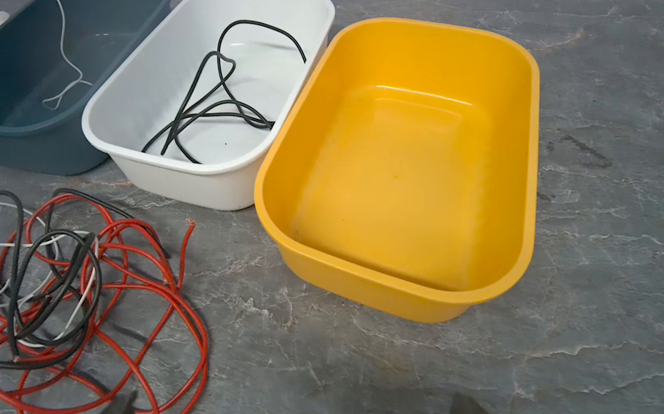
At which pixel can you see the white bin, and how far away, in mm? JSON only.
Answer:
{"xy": [196, 187], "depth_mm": 258}

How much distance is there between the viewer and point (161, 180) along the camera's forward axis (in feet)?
0.854

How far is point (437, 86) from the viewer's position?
0.361 meters

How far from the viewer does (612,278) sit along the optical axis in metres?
0.270

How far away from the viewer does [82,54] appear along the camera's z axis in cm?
41.8

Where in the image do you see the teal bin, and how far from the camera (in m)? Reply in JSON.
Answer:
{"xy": [23, 148], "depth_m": 0.271}

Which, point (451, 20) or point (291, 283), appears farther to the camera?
point (451, 20)

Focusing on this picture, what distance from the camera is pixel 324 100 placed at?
12.35 inches

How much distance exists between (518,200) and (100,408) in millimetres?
287

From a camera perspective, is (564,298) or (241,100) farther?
(241,100)

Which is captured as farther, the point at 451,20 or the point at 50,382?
the point at 451,20

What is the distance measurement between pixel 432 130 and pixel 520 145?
9.5 centimetres

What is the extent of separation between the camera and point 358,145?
33.4 cm

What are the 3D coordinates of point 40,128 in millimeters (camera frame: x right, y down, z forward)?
(-226, -57, 255)

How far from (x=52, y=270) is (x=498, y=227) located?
319mm

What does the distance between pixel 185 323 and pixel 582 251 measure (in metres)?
0.286

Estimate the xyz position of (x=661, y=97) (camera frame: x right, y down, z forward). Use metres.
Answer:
(0.308, -0.097, 0.380)

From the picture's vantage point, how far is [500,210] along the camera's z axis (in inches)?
10.32

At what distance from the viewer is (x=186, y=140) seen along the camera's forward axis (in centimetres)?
33.7
